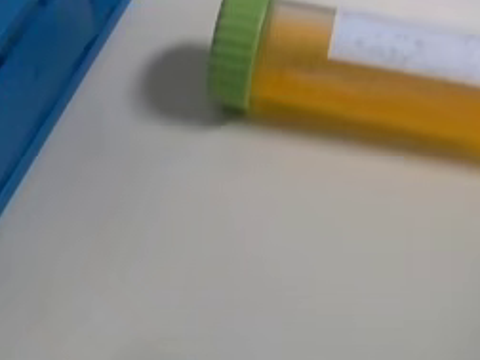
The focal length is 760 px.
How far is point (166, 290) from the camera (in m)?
0.170
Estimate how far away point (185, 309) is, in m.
0.166
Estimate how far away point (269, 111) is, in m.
0.207
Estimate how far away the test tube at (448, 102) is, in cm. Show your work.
Actual size ≈ 3.2 cm
Edges: (438, 151), (464, 32)
Size in pixels = √((464 − 438)² + (151 − 32)²) = 122 px
Depth = focal length × actual size ÷ size in pixels = 760 × 3.2 ÷ 122 = 19.9 cm
